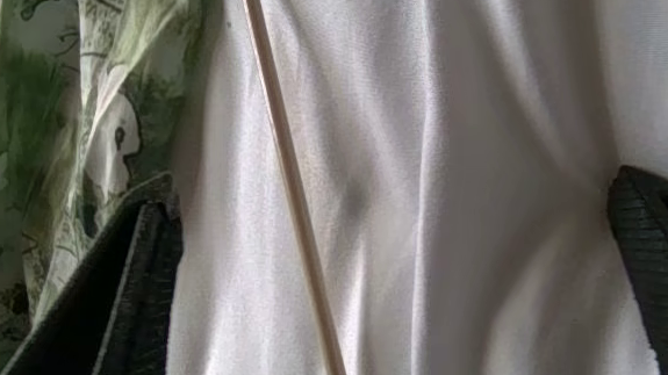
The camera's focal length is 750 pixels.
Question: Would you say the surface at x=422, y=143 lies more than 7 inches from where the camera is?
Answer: no

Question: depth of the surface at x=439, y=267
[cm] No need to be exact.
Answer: approx. 13 centimetres

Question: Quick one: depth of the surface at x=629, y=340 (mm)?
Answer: approx. 103 millimetres

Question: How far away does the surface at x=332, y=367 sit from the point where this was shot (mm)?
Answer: approx. 159 millimetres

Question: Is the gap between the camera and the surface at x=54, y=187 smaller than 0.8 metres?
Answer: yes

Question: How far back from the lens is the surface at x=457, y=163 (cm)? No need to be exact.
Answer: approx. 13 centimetres

